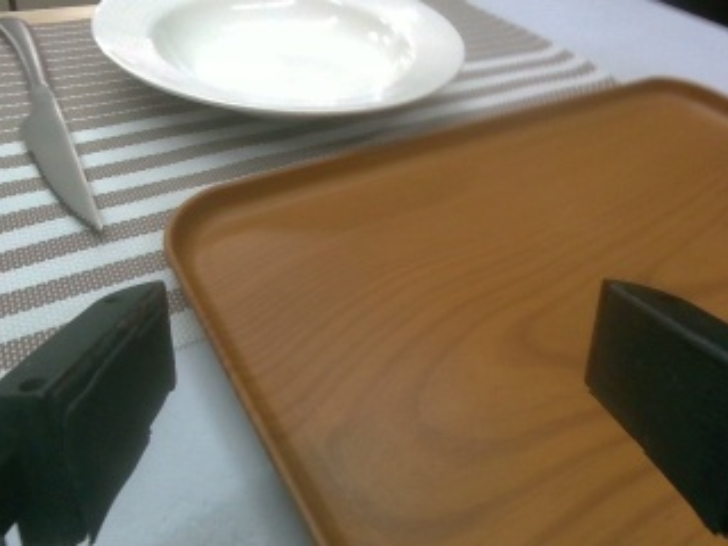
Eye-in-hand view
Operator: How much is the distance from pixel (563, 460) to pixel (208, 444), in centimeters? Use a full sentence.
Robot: The distance of pixel (563, 460) from pixel (208, 444) is about 10.9 cm.
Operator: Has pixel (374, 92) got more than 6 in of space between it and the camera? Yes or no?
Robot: yes
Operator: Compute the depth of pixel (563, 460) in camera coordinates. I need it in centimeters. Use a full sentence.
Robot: In camera coordinates, pixel (563, 460) has a depth of 15.7 cm.
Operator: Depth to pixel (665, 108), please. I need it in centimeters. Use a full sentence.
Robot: The z-distance from the camera to pixel (665, 108) is 34.9 cm.
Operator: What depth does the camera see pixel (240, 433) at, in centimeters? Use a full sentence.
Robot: The z-distance from the camera to pixel (240, 433) is 14.9 cm.
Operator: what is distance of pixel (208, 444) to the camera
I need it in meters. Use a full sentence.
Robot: The camera sees pixel (208, 444) at a depth of 0.145 m.
